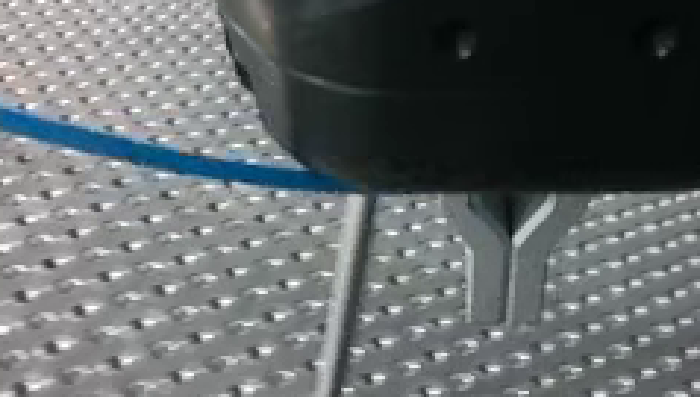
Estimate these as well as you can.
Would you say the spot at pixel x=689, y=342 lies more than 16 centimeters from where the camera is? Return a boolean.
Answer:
true
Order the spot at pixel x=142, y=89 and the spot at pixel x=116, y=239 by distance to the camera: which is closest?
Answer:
spot at pixel x=116, y=239
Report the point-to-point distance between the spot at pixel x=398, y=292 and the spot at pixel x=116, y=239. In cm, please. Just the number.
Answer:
10.9
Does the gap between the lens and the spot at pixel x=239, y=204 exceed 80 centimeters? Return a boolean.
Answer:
false
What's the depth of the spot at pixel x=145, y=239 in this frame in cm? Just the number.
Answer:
35.3
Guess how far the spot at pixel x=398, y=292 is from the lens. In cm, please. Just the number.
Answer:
35.0
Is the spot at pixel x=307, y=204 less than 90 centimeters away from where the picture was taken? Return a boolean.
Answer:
true
